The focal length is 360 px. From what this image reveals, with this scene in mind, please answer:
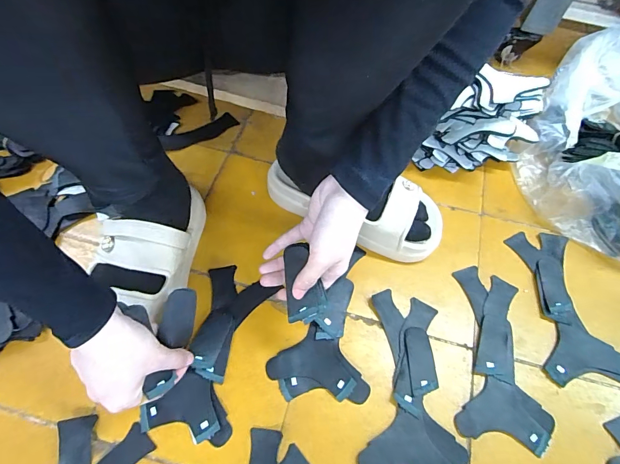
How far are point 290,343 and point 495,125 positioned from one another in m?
0.41

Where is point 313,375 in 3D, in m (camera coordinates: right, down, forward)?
(0.004, 0.165, 0.413)

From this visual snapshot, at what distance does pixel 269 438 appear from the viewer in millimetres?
383

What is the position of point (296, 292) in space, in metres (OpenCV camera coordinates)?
(-0.013, 0.061, 0.362)

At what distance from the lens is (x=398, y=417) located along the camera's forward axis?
0.39 metres

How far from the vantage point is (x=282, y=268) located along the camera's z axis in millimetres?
385

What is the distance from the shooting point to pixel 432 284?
0.47 meters

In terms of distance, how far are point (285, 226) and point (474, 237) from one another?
0.882 feet

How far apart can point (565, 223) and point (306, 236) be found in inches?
15.26

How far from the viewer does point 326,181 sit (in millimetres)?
341

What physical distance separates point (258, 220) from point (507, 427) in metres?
0.39

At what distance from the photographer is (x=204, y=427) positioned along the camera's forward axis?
1.264 feet

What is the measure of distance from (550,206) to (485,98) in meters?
0.19

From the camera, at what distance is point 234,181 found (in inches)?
21.49

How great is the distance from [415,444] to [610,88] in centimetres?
59.6

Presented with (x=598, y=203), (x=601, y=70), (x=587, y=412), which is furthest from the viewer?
(x=601, y=70)

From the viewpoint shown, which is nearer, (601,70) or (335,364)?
(335,364)

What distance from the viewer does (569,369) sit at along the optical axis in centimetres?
41.6

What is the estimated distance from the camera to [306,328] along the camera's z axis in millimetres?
437

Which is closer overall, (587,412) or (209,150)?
(587,412)

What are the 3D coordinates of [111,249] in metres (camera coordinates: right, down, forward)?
(-0.217, 0.019, 0.397)

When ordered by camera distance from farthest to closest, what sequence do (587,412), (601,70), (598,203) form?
1. (601,70)
2. (598,203)
3. (587,412)

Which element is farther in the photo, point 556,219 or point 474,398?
point 556,219
